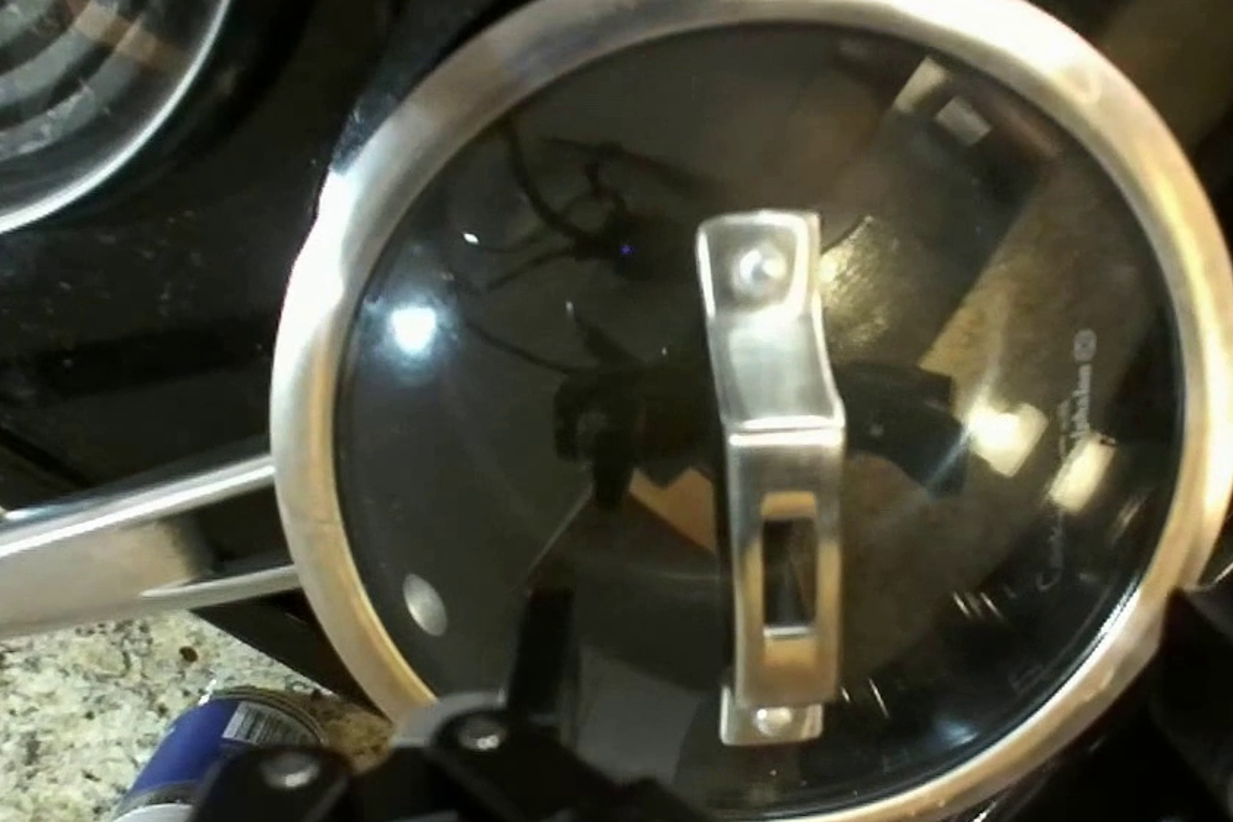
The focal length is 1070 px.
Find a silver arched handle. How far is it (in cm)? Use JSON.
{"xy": [778, 440], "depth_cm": 16.3}
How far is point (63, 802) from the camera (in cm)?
44.3
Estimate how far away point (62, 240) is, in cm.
30.0
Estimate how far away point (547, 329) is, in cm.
20.0
